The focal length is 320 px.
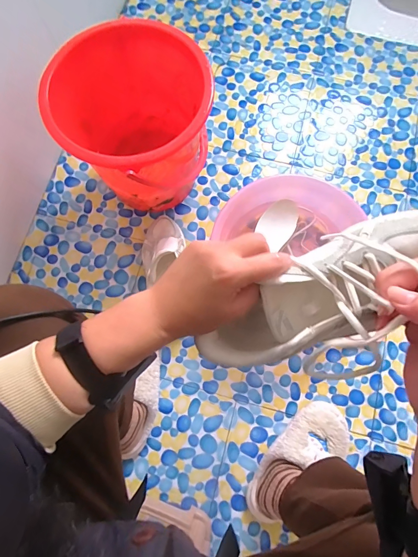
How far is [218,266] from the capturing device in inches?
10.37

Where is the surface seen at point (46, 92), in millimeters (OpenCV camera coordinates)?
(-293, -334, 580)

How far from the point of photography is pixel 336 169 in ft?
2.798

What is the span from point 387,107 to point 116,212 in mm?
797

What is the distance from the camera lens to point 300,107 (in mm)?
887

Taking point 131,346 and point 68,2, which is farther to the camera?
point 68,2

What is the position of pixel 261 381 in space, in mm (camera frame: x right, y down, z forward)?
(119, 233, 725)

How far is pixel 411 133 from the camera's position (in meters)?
0.872

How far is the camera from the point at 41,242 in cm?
80.9

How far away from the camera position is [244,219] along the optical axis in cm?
78.2

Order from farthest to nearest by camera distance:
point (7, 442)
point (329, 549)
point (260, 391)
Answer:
point (260, 391) → point (329, 549) → point (7, 442)

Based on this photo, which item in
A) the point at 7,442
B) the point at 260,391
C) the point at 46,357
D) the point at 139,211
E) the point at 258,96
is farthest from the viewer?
the point at 258,96

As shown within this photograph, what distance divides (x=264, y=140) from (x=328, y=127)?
0.174m

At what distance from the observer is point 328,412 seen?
66.0 cm

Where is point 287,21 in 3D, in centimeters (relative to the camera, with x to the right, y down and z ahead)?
(23.3, -76.5, 95.6)

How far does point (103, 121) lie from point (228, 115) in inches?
13.63

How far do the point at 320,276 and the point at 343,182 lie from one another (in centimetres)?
67.5

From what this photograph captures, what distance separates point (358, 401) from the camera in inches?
28.09

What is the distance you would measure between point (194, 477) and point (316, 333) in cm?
56.3

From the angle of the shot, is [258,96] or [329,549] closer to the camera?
[329,549]

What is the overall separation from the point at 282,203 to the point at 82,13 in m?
0.724

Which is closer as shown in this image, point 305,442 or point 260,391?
point 305,442

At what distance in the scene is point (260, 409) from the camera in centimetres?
71.5
